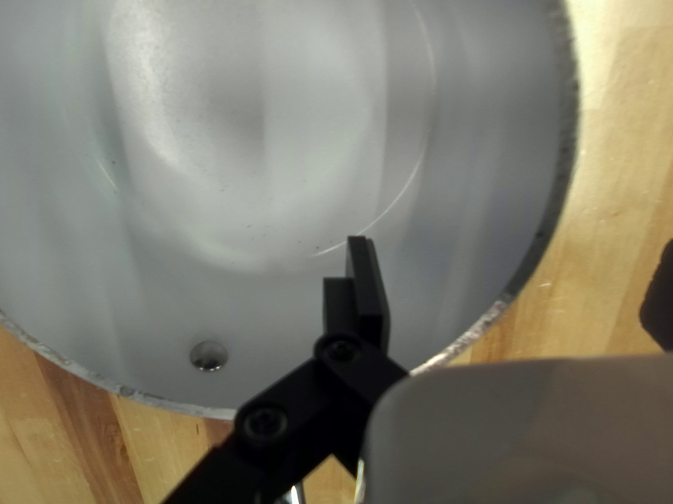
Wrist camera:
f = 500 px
distant one of pixel (105, 32), the pot located at (234, 224): the pot located at (234, 224)
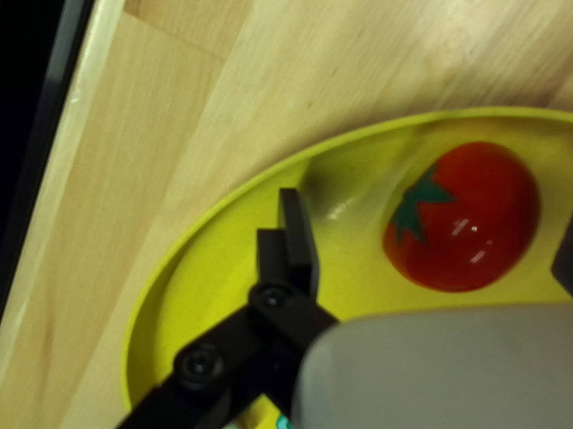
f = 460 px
distant one of pixel (46, 404), pixel (427, 133): pixel (46, 404)
